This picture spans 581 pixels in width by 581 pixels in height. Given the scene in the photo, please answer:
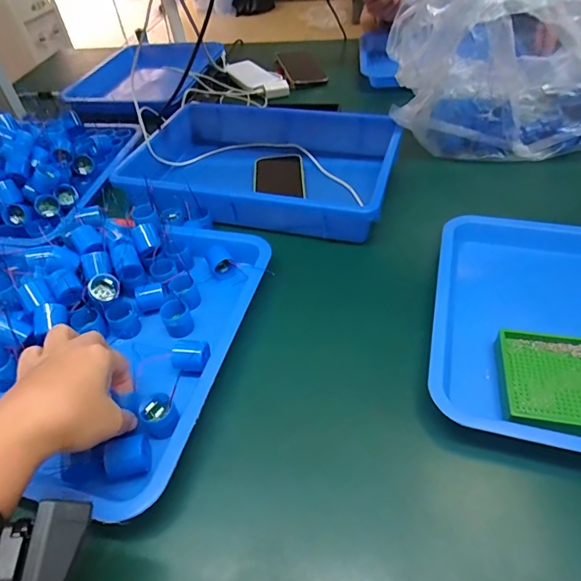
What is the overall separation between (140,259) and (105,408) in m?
0.239

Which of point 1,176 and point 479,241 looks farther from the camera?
point 1,176

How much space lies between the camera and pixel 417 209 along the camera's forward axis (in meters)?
0.615

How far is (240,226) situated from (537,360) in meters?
0.381

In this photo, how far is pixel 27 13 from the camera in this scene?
187.0 cm

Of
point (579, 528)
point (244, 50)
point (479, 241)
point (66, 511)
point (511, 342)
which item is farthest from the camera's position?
point (244, 50)

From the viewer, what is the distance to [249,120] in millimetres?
749

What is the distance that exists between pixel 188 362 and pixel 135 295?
0.385 ft

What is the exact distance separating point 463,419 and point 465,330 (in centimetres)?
13.8

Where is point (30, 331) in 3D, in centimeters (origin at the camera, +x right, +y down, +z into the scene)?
(-25.6, 4.1, 43.1)

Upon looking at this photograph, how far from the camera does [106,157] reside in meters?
0.711

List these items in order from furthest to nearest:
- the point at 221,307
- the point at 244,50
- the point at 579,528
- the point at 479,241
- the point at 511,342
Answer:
the point at 244,50 → the point at 479,241 → the point at 221,307 → the point at 511,342 → the point at 579,528

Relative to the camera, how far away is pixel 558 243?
1.691 ft

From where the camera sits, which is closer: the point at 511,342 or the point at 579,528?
the point at 579,528

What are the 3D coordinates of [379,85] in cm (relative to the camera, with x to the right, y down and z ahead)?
(18.4, -42.3, 90.5)

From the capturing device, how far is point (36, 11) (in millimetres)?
1892

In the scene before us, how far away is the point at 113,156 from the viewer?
2.356ft

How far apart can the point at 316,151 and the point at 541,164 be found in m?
0.343

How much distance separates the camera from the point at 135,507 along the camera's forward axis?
0.324 m

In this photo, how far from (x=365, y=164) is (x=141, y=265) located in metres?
0.372

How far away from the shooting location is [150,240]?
52.5cm

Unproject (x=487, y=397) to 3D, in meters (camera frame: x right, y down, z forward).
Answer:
(0.174, 0.095, 0.387)

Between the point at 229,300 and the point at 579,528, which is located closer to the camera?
the point at 579,528
